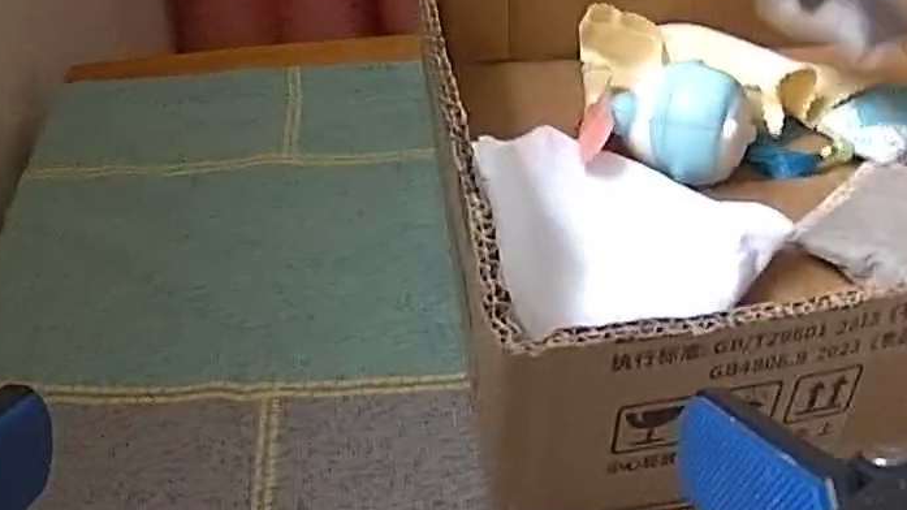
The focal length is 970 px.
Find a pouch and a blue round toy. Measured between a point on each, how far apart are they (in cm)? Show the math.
Pouch: pixel (833, 3), depth ≈ 31.4 cm
Blue round toy: pixel (683, 126), depth ≈ 33.3 cm
Offset across the image ≈ 6.9 cm
Depth offset = 33.3 - 31.4 = 1.9 cm
Straight-line distance = √(offset across the image² + depth offset²) = √(6.9² + 1.9²) = 7.2 cm
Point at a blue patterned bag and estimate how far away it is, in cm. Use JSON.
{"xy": [905, 126], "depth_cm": 34.7}
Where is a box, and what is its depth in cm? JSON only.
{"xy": [872, 374], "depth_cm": 22.7}
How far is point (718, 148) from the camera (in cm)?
33.1
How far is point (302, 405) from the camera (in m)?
0.30
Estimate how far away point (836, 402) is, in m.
0.23
